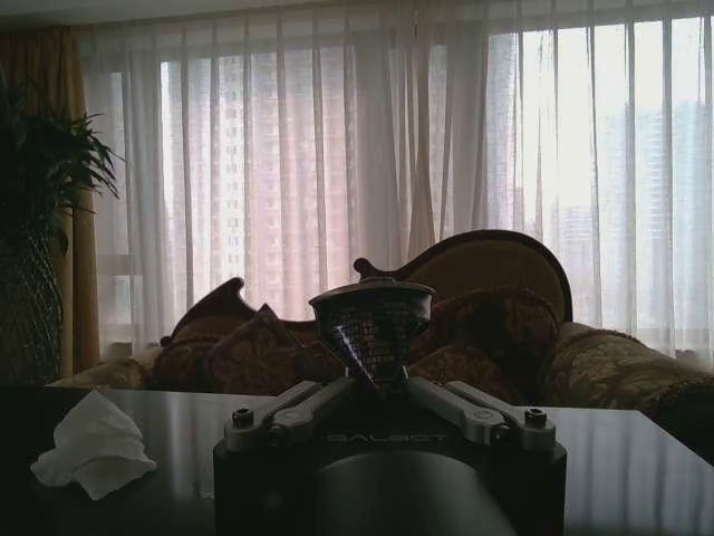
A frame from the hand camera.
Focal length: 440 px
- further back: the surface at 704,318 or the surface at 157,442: surface at 704,318
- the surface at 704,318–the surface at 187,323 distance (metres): 2.44
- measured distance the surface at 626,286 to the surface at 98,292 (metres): 2.91
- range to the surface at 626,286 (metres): 2.15
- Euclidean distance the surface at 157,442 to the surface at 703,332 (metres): 2.57
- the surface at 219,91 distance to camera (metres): 2.46
